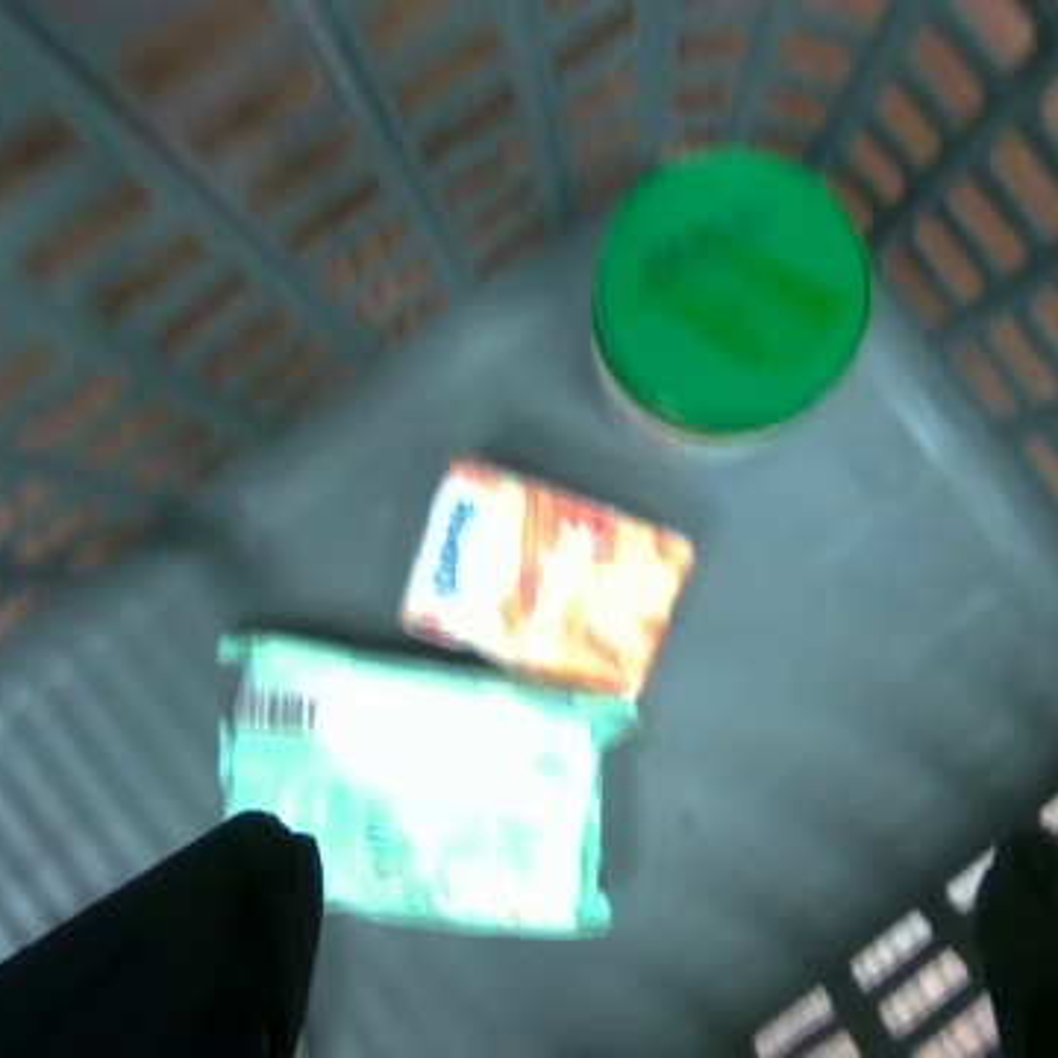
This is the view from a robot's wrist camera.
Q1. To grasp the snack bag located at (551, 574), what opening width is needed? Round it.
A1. About 0.07m

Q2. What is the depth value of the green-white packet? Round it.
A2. About 0.27m

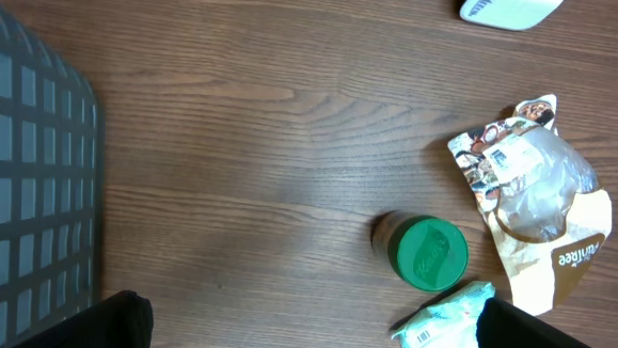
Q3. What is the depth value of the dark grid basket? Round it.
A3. About 0.22m

